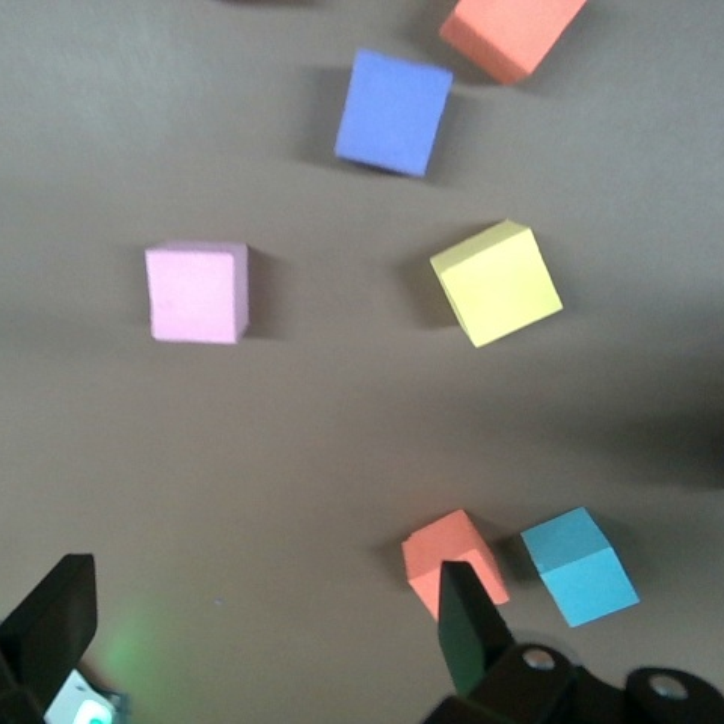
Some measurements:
the orange block at x=506, y=36 depth (m) = 0.343
measured fingertip distance to the yellow cube (m) = 0.292
L/R offset to the orange block at x=506, y=36 (m) = right by 0.129
